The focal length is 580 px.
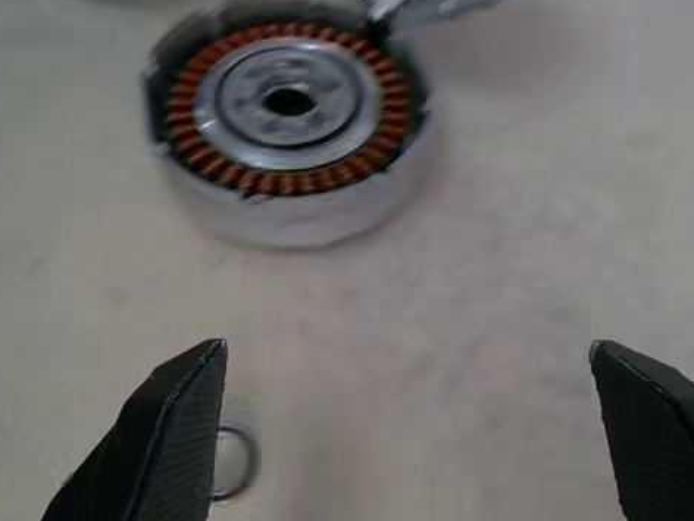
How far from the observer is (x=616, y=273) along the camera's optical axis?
0.192m

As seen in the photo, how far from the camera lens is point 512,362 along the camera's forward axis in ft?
0.572

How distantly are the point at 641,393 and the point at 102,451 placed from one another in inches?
2.99

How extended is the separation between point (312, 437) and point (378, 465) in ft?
0.064

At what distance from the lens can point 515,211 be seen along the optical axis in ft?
0.671

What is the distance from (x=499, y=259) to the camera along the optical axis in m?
0.193

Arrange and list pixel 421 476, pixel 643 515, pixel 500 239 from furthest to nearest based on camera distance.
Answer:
1. pixel 500 239
2. pixel 421 476
3. pixel 643 515

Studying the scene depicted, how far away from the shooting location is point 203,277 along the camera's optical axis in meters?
0.187

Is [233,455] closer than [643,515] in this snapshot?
No

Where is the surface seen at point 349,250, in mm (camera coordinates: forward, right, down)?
(194, 1, -3)

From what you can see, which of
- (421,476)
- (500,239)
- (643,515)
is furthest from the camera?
(500,239)

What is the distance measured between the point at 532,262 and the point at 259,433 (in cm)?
10.4

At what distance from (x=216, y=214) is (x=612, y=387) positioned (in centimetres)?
12.8

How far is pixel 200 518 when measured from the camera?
8.5 cm

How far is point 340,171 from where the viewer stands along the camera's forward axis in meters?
0.174

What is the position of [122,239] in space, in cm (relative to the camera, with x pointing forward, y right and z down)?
(19.4, -7.5, -0.7)

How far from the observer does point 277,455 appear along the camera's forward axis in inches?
6.16

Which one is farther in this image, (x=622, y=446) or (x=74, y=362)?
(x=74, y=362)

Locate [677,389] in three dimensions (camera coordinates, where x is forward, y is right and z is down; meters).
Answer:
(0.081, 0.047, 0.018)

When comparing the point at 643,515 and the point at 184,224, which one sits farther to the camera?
the point at 184,224

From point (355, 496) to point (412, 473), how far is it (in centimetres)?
1.7

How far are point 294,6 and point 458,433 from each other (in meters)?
0.156

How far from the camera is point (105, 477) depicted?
0.066m
